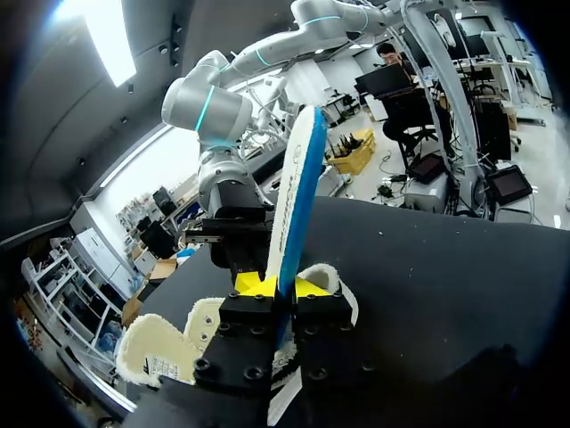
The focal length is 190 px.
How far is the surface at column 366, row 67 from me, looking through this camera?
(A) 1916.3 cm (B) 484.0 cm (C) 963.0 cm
B
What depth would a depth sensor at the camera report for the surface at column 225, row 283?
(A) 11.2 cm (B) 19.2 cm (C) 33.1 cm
C
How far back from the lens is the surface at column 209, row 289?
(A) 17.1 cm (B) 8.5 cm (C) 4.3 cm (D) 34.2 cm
D
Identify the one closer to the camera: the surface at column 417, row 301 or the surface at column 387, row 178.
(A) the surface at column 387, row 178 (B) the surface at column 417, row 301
B
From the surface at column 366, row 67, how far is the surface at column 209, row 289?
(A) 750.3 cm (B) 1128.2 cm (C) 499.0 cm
A
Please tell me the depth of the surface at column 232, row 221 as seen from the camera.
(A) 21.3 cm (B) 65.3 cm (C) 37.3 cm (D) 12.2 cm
A
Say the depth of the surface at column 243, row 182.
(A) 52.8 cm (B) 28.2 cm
B
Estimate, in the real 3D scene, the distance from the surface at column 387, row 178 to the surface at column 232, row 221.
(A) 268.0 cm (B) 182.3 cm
B
